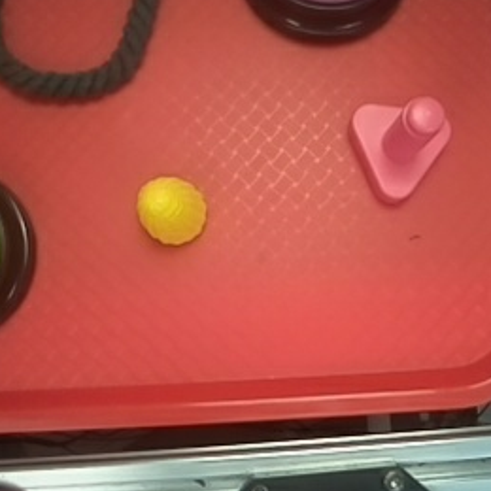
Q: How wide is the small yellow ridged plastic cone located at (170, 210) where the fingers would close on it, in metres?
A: 0.031
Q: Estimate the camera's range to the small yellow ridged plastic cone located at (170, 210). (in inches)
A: 11.1
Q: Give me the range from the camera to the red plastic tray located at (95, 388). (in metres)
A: 0.298
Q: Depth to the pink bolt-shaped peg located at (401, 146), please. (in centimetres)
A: 28.2
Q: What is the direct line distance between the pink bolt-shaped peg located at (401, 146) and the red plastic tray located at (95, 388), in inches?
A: 7.2
